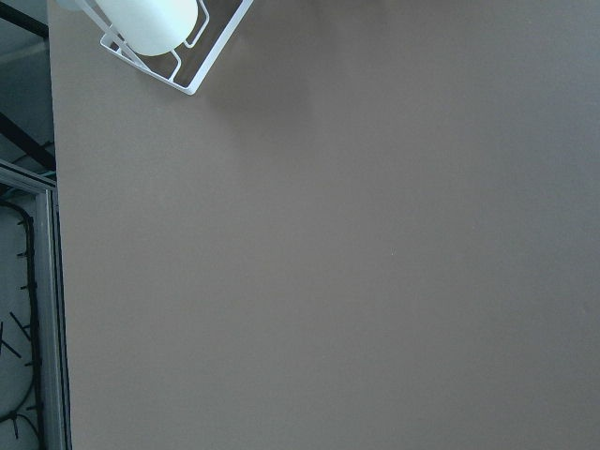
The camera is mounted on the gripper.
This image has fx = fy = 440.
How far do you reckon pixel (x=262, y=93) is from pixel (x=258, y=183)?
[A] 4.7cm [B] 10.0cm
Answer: [B] 10.0cm
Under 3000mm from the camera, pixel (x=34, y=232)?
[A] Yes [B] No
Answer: [A] Yes
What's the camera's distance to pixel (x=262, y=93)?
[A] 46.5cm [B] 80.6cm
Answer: [A] 46.5cm
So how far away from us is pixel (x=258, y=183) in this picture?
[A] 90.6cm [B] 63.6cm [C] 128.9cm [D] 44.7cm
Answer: [D] 44.7cm
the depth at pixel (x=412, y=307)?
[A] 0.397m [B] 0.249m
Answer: [A] 0.397m
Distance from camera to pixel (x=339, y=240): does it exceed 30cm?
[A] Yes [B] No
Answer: [A] Yes
